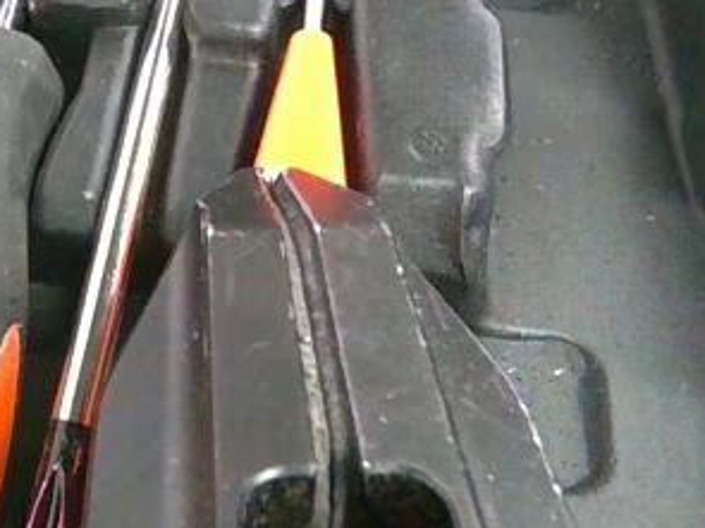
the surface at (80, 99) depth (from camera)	0.119 meters
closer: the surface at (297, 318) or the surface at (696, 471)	the surface at (297, 318)
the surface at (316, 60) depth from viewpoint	0.120 meters
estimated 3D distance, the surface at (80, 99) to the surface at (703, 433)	0.087 meters
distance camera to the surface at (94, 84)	0.120 meters
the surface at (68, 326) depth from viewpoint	0.114 meters
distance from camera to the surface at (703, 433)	0.125 meters
